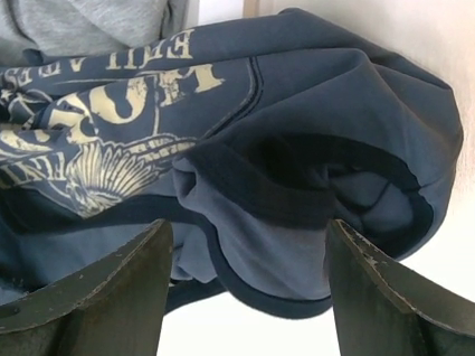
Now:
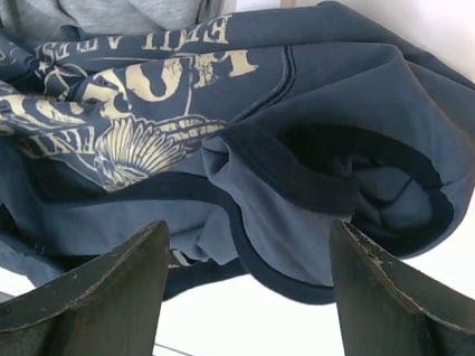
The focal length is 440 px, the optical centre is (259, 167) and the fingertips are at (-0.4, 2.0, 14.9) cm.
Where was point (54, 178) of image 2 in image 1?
[27, 207]
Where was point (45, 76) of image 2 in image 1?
[8, 104]
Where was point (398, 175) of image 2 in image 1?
[375, 179]
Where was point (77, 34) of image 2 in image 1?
[40, 57]
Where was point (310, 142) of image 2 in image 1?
[282, 155]
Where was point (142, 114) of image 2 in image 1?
[109, 138]
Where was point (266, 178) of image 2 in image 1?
[235, 199]
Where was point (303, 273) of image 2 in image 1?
[284, 290]
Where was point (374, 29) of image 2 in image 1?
[339, 34]
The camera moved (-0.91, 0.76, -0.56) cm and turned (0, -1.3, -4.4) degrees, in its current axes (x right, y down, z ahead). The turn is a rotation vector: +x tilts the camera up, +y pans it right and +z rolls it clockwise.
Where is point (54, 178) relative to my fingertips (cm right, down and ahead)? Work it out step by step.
Same point in image 1: (27, 207)
Lens distortion: small
Corrected for the turn = (27, 207) rotated by (0, 1.3, 4.4) degrees = (37, 189)
Disparity in x = 37 - 54 = -17 px
Pixels from centre = 37 - 259 = -222 px
Depth = (focal length * move right - pixels from centre * move ahead) / disparity = (440 * (-0.91) - (-222) * (-0.56)) / (-17) = (-400.4 - 124.32) / (-17) = -524.72 / (-17) = 30.9 cm
Right of the camera ≈ -14.5 cm
Down from the camera ≈ 0.8 cm
Offset = (right, down, depth) - fingertips = (-14.5, 0.8, 30.9) - (-0.4, 2.0, 14.9) = (-14.1, -1.2, 16.0) cm
Between the fingers? no
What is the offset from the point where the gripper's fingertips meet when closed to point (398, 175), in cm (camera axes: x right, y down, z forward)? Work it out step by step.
Same point in image 1: (375, 179)
Lens distortion: small
Corrected for the turn = (375, 179) rotated by (0, 1.3, 4.4) degrees = (384, 188)
Disparity in x = 384 - 398 = -14 px
Pixels from centre = 384 - 259 = 125 px
Depth = (focal length * move right - pixels from centre * move ahead) / disparity = (440 * (-0.91) - 125 * (-0.56)) / (-14) = (-400.4 - (-70)) / (-14) = -330.4 / (-14) = 23.6 cm
Right of the camera = (x - centre x) * depth / focal length = (398 - 259) * 23.6 / 440 = 7.5 cm
Down from the camera = (y - centre y) * depth / focal length = (175 - 167) * 23.6 / 440 = 0.4 cm
Offset = (right, down, depth) - fingertips = (7.5, 0.4, 23.6) - (-0.4, 2.0, 14.9) = (7.9, -1.6, 8.7) cm
Between the fingers? no
